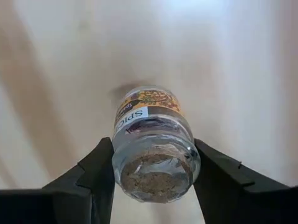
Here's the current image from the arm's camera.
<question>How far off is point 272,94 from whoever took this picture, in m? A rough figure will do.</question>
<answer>Point 272,94 appears at a camera distance of 0.17 m.</answer>
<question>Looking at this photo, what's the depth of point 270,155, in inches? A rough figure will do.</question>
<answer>From where the picture was taken, point 270,155 is about 7 in away.</answer>
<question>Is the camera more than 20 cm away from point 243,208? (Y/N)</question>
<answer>N</answer>
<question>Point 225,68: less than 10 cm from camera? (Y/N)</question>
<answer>N</answer>
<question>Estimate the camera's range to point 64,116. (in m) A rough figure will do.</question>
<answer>Seen from the camera, point 64,116 lies at a depth of 0.17 m.</answer>
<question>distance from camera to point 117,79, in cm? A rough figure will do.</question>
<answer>Point 117,79 is at a depth of 16 cm.</answer>
